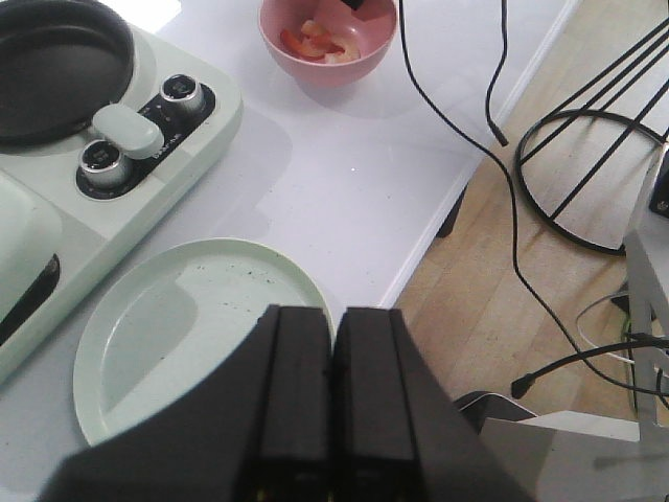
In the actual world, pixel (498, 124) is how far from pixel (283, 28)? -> 0.233 m
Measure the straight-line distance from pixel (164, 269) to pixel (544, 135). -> 1.354 m
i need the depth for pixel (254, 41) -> 0.559 m
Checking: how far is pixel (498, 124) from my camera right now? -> 0.510 m
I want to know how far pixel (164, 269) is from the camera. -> 0.411 m
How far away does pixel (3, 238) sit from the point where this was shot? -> 0.295 m
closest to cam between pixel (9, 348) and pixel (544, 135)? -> Pixel (9, 348)
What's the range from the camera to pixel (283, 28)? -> 0.510 m
